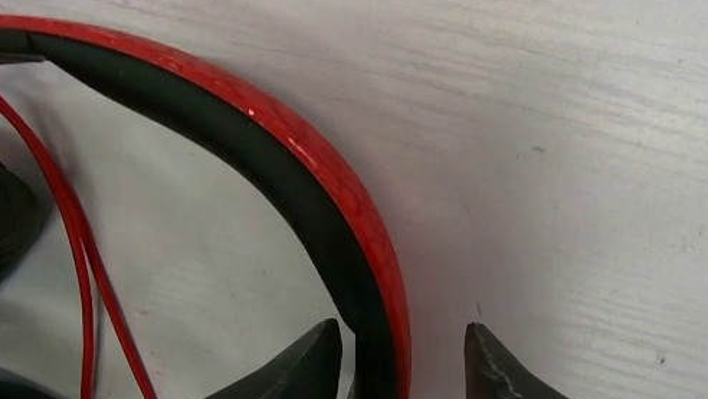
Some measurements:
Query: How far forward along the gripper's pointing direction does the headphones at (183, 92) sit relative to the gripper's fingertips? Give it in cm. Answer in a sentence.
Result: In the gripper's forward direction, the gap from the tips to the headphones at (183, 92) measures 1.1 centimetres.
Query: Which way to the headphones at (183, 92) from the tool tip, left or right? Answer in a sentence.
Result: With the gripper as reference, the headphones at (183, 92) sits to the left.
